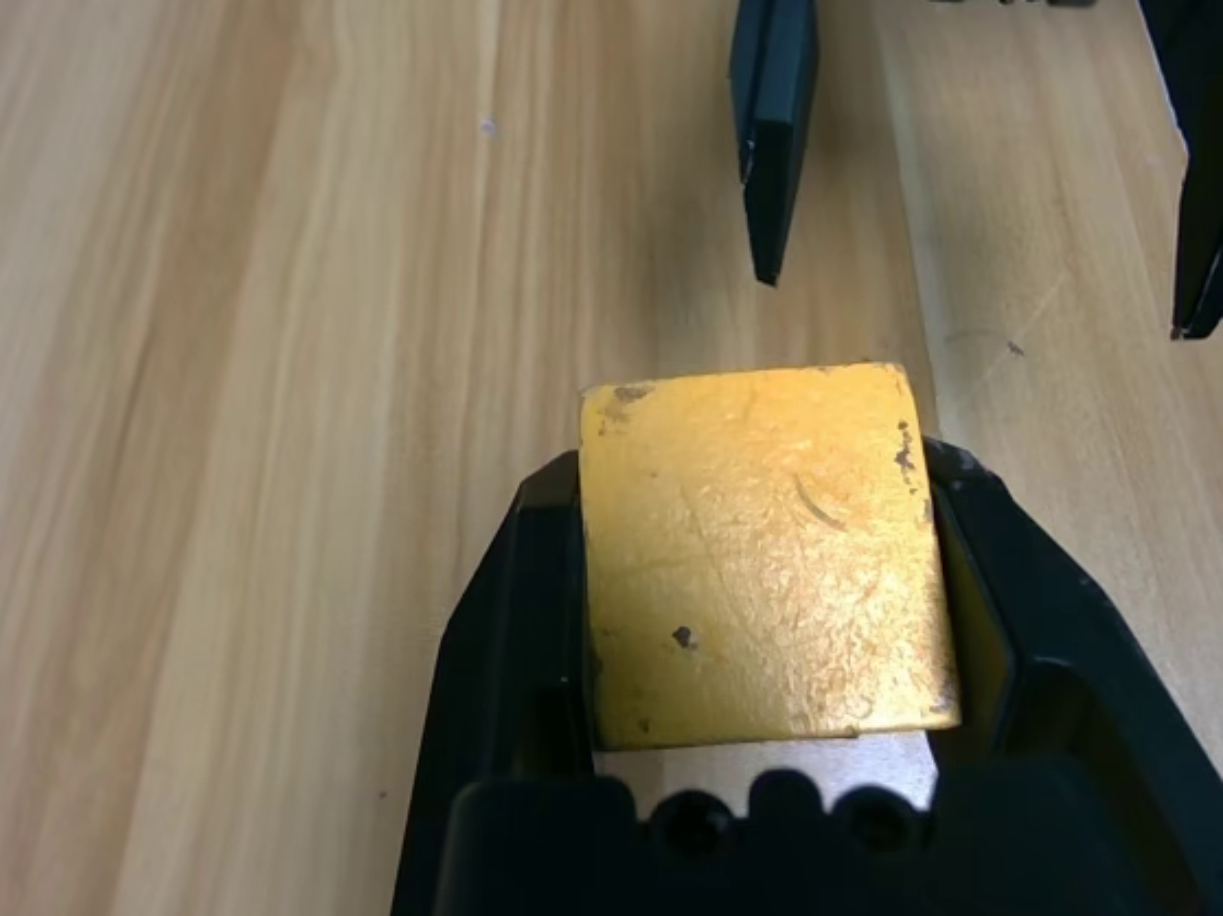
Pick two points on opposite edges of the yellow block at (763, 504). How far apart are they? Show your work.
Physical span ~ 4.5 cm
Edges: (754, 370), (779, 739)
Span in pixels = sqrt((779 - 754)**2 + (739 - 370)**2) = 370 px
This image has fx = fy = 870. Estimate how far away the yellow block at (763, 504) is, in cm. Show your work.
Distance from the camera = focal length * physical span / span in pixels = 870 * 4.5 / 370 = 10.6 cm
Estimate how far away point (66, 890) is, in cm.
21.6
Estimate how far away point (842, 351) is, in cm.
26.0
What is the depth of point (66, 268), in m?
0.287
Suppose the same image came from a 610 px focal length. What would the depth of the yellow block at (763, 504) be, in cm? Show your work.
Distance from the camera = focal length * physical span / span in pixels = 610 * 4.5 / 370 = 7.4 cm
